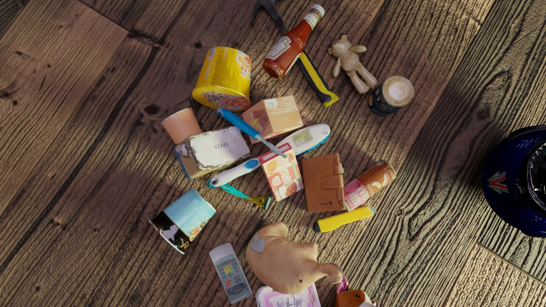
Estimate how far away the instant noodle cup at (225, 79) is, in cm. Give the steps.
Edge pixels: (221, 46), (221, 107)
Actual size across the view ≈ 14.2 cm
Size in pixels = 107 - 46 = 61 px
Focal length ≈ 390 px
Distance from the camera = focal length × actual size / size in pixels = 390 × 14.2 / 61 = 90.8 cm
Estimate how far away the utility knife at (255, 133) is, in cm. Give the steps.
Edge pixels: (217, 109), (286, 155)
Actual size across the view ≈ 18.4 cm
Size in pixels = √((286 - 217)² + (155 - 109)²) = 83 px
Distance from the camera = focal length × actual size / size in pixels = 390 × 18.4 / 83 = 86.5 cm
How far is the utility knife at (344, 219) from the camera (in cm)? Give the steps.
Edge pixels: (313, 228), (375, 210)
Actual size across the view ≈ 15.6 cm
Size in pixels = √((375 - 313)² + (228 - 210)²) = 65 px
Distance from the camera = focal length × actual size / size in pixels = 390 × 15.6 / 65 = 93.6 cm
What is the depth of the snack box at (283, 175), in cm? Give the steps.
Edge pixels: (270, 150), (288, 196)
Actual size across the view ≈ 11.2 cm
Size in pixels = √((288 - 270)² + (196 - 150)²) = 49 px
Distance from the camera = focal length × actual size / size in pixels = 390 × 11.2 / 49 = 89.1 cm
